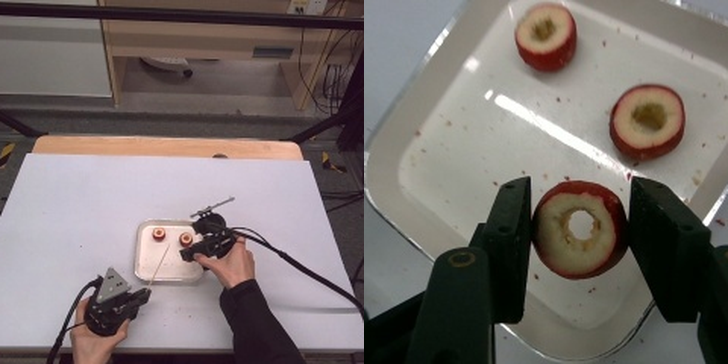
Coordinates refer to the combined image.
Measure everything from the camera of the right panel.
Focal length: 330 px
### how far is the surface at x=440, y=278 from the metal tray located at x=385, y=152 in real life
(Unit: cm) Round it. Leave out the unit.
13

### Is the metal tray located at x=385, y=152 less than 40cm away from where the picture was taken? Reply YES or NO.
YES

### Is it the case that the surface at x=561, y=85 lies farther from the camera than the surface at x=473, y=346? Reply YES or NO.
YES

### how far is the surface at x=448, y=275 from the surface at x=473, y=346 in real life
(Unit: cm) Round it. Leave out the unit.
2

### The surface at x=595, y=252 or the surface at x=690, y=31: which one is nearer the camera?
surface at x=595, y=252

